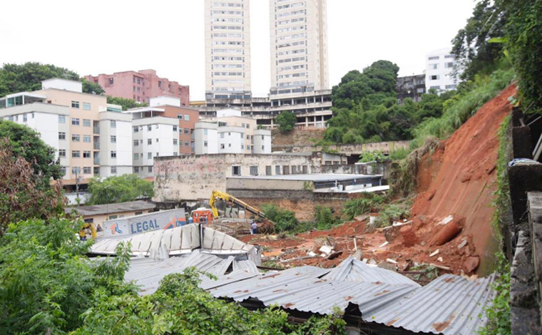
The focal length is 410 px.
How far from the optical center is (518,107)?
9.22 metres

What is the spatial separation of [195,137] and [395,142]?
81.0 ft

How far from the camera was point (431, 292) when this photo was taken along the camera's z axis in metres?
6.93

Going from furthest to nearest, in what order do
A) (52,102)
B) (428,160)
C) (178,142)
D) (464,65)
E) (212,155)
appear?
(178,142), (52,102), (212,155), (464,65), (428,160)

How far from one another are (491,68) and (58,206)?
65.6ft

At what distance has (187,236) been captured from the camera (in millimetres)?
12859

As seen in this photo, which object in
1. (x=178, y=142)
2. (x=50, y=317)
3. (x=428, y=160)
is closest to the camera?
(x=50, y=317)

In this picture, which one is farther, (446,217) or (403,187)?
(403,187)

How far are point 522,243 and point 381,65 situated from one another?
62.3 m

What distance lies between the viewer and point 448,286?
728 cm

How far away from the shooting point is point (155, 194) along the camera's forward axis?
33.4 m

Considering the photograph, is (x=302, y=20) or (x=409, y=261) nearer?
(x=409, y=261)

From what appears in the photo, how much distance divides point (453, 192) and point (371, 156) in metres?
25.4

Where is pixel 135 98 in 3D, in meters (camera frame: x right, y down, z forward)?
(-23.12, -11.83, 69.88)

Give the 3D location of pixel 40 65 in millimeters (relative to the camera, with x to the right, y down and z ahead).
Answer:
(-29064, -12892, 51719)

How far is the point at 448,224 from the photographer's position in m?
11.2

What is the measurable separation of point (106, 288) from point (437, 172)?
1565cm

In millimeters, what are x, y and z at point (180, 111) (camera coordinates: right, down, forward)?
(-11358, -6993, 51281)

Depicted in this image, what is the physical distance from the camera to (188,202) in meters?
31.3

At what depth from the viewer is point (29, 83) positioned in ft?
165

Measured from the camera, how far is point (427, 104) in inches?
1699

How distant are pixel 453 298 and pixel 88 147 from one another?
40696 millimetres

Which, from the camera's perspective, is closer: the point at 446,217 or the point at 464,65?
the point at 446,217
